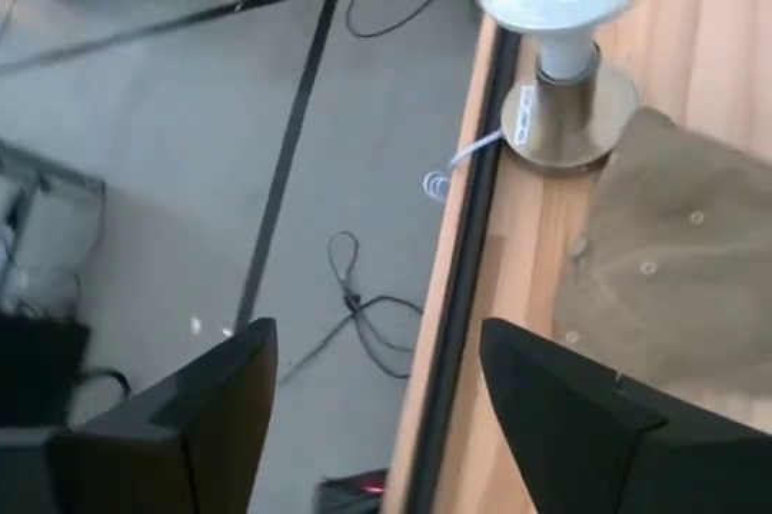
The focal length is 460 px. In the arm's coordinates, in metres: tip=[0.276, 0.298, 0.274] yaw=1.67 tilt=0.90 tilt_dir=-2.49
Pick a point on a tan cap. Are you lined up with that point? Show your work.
Tan cap: at (675, 297)
Going straight down, the gripper lands at: (578, 411)
Error right in the picture: about 0.071 m
Error up in the picture: about 0.056 m
Picture right, in the arm's axes = (cos(yaw), sin(yaw)) = (cos(1.67), sin(1.67)) = (-0.099, 0.995)
Picture up, in the arm's axes = (-sin(yaw), cos(yaw)) = (-0.995, -0.099)
Move = error right * picture right + error up * picture up = 0.071 * (-0.099, 0.995) + 0.056 * (-0.995, -0.099) = (-0.063, 0.065) m
Target = tip + move = (0.276, 0.298) + (-0.063, 0.065) = (0.213, 0.363) m
Distance to move = sqrt((-0.063)^2 + 0.065^2) = 0.091 m
Lined up (within 0.02 m)? 0.091 >= 0.02, so no
